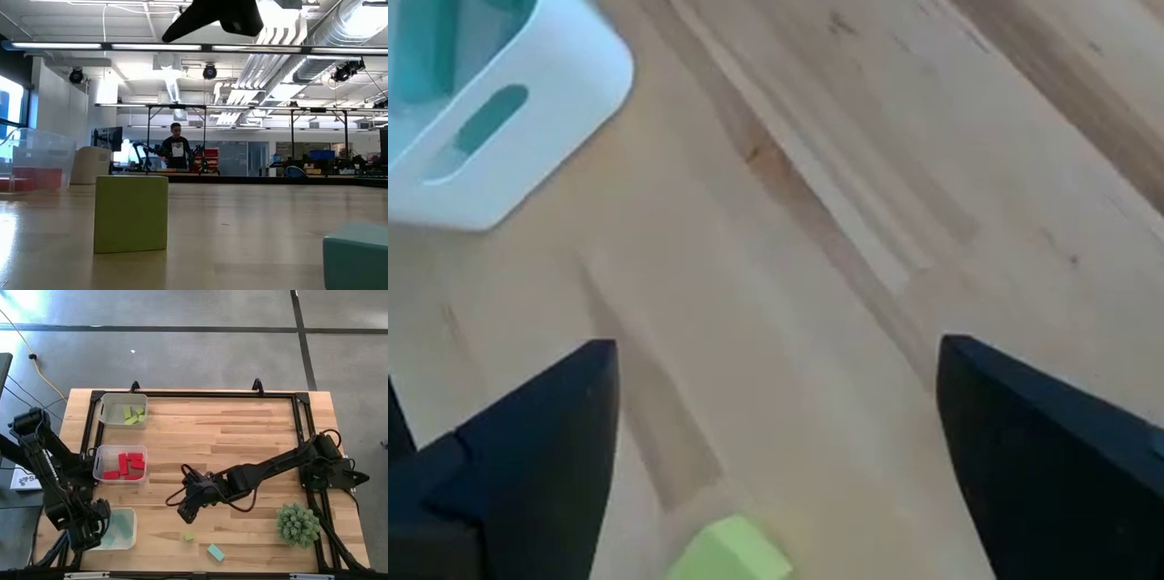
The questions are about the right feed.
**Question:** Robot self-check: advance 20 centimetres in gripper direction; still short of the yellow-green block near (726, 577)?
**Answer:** No.

